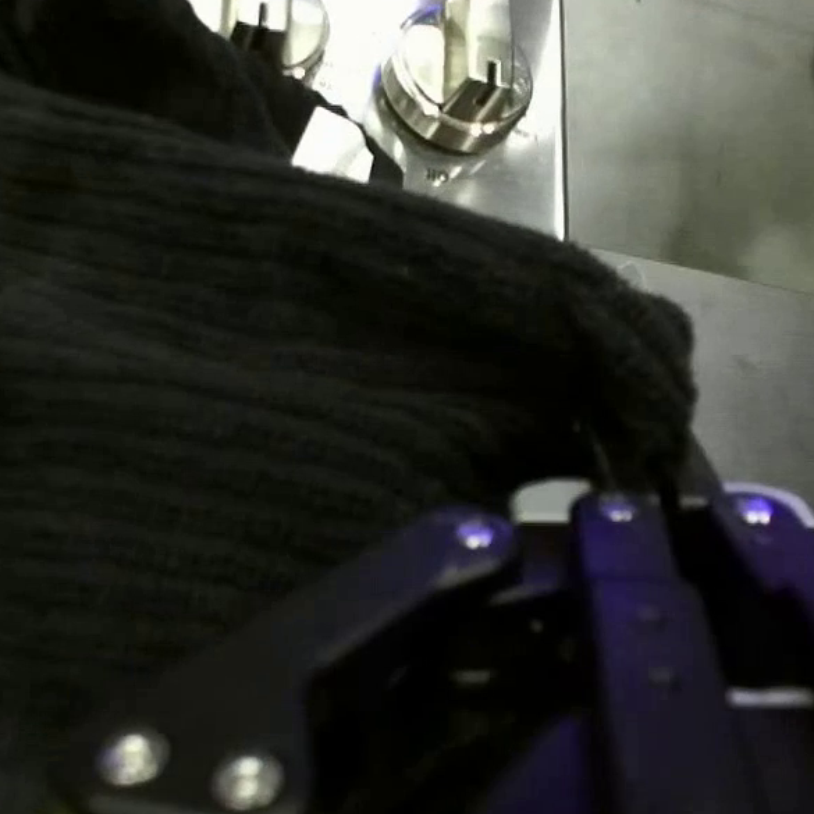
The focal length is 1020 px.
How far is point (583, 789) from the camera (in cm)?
8.4
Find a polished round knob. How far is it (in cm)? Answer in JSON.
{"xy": [457, 85], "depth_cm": 32.1}
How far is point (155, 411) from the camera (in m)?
0.17
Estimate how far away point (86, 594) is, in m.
0.16
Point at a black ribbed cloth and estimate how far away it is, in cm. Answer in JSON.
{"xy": [277, 423], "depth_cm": 16.9}
